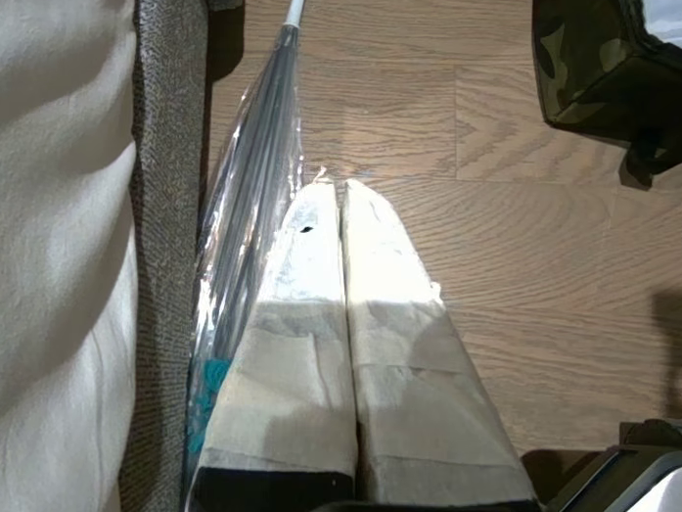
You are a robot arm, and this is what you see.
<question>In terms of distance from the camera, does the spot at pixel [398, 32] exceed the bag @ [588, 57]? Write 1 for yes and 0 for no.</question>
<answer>1</answer>
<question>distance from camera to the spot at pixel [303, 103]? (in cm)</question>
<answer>Around 69.4 centimetres.</answer>
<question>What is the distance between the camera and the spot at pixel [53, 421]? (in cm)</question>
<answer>22.7 centimetres, roughly.</answer>
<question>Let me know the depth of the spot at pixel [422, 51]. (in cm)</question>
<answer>The spot at pixel [422, 51] sits about 71.3 centimetres away.</answer>
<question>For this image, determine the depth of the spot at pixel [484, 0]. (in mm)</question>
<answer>728 millimetres from the camera.</answer>
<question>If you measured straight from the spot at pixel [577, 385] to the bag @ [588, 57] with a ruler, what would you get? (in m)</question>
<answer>About 0.317 metres apart.</answer>
